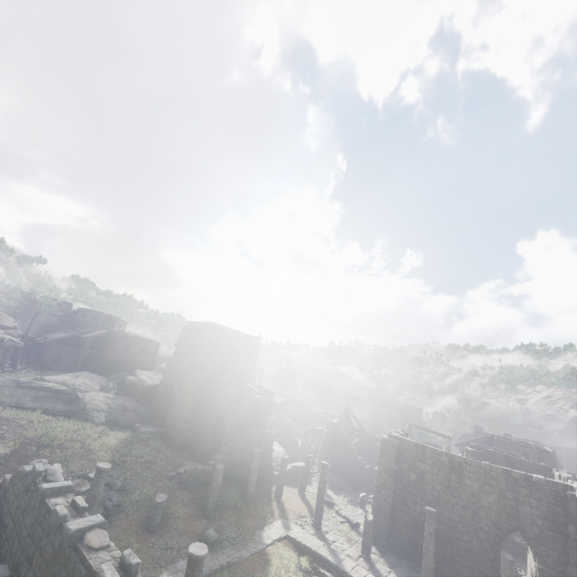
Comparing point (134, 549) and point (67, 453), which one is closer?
point (134, 549)

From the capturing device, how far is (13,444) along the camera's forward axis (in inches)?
635

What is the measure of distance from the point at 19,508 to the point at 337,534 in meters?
18.2

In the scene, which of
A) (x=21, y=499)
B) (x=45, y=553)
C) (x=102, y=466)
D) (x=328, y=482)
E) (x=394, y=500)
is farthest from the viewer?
(x=328, y=482)

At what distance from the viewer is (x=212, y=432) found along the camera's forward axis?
23.5m

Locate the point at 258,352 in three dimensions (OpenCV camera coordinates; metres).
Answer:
(-4.68, 9.85, 44.72)

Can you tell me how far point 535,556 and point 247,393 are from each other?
18830 millimetres

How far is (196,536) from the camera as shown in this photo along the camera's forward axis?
14922 millimetres

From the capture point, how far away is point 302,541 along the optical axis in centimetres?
1694

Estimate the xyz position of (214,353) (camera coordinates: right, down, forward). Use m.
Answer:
(-6.78, 5.95, 26.28)

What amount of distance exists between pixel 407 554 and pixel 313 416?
3711 centimetres

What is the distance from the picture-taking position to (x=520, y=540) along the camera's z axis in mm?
22391

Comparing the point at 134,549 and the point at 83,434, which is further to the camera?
the point at 83,434

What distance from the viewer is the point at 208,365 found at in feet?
84.7

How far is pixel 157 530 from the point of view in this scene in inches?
565

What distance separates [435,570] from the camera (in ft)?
57.2

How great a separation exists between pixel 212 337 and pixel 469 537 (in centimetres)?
2233

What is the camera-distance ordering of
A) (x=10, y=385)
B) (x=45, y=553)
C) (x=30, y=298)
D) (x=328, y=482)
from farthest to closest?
1. (x=30, y=298)
2. (x=328, y=482)
3. (x=10, y=385)
4. (x=45, y=553)

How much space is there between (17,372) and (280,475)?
25464 millimetres

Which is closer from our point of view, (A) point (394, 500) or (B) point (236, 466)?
(A) point (394, 500)

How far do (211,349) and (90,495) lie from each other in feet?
46.9

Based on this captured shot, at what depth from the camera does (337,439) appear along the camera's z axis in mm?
32938

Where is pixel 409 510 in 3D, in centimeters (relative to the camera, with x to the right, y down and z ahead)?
(805, 1476, 1916)
